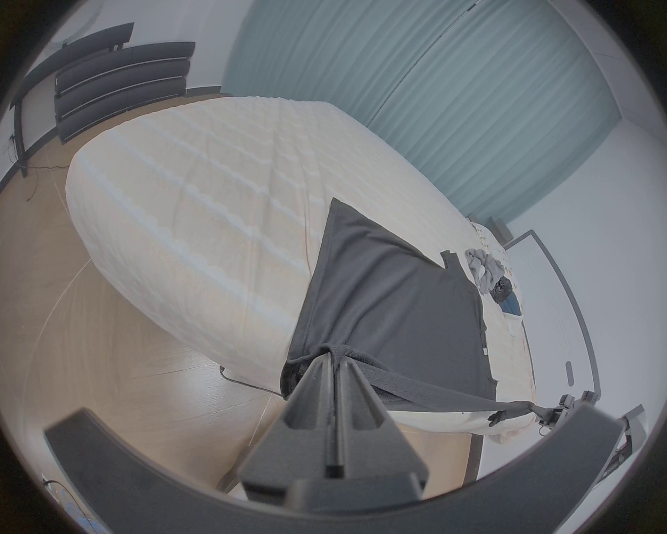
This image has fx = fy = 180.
Relative to the camera, the point at (233, 169) sits at a depth of 27cm.
The point at (213, 157) appears at a camera distance of 25cm.
Of the pair the point at (273, 371) and the point at (389, 192), the one farther out is the point at (389, 192).
From the viewpoint of this photo, the point at (289, 228) is 27cm away.
